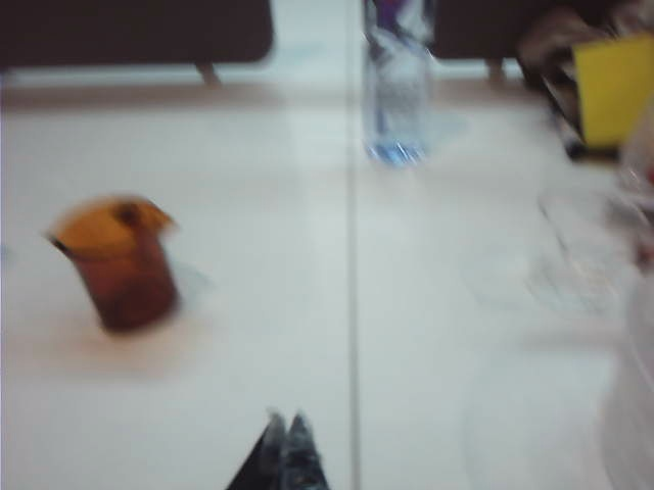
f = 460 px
i need the depth for the cup located at [118, 261] Answer: 0.256 meters
Between pixel [291, 230] and pixel [404, 381], what's closest to the camera? Answer: Pixel [404, 381]
From the viewpoint of this shot, is pixel [428, 201] under 0.2 meters away? Answer: No
What's the distance from my viewpoint to pixel [598, 232]? Answer: 0.354 meters
